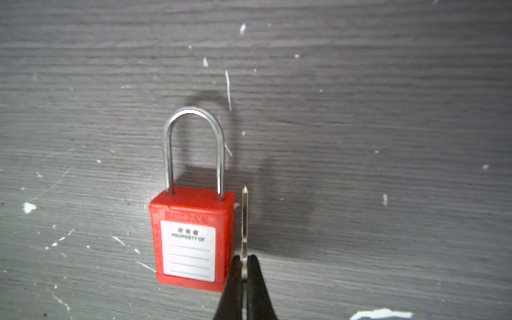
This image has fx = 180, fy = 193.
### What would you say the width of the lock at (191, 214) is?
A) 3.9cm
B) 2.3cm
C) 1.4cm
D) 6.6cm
A)

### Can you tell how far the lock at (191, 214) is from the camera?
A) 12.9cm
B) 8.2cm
B)

